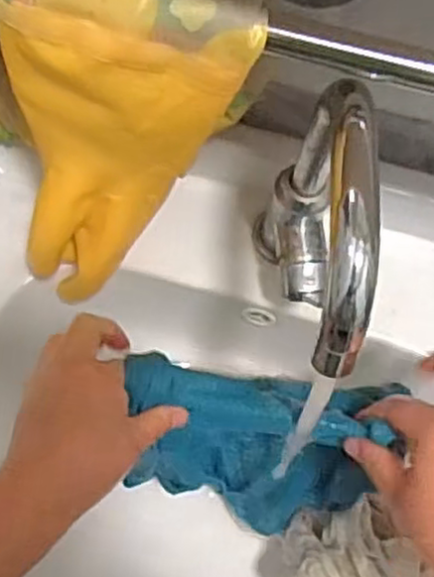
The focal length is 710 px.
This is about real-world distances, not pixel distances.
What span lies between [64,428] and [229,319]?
28.1 centimetres

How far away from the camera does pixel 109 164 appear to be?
0.45 metres

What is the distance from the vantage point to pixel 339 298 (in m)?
0.35

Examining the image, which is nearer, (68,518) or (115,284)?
(68,518)

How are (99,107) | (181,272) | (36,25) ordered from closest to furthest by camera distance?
(36,25)
(99,107)
(181,272)

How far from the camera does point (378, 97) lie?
52.5cm

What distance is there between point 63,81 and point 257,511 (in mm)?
390

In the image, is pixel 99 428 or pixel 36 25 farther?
pixel 99 428

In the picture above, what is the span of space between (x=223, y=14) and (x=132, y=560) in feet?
1.55

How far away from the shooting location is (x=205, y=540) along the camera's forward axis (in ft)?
2.08

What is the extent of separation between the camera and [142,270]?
1.959 ft

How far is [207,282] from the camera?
23.65 inches

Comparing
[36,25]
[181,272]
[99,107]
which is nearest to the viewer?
[36,25]

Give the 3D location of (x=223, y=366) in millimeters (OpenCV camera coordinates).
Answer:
(6, 76, 687)

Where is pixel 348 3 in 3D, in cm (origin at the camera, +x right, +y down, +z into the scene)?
(8.0, -17.5, 45.7)

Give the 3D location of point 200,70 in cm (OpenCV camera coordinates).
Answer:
(-0.9, -11.1, 37.0)

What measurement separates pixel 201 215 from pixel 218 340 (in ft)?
0.41

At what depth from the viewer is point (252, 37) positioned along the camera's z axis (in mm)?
350

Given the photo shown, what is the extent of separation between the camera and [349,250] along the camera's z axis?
0.35 m

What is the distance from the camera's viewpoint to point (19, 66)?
1.299 feet

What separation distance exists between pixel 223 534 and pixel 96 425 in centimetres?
28.0

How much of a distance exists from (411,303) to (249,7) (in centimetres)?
33.1
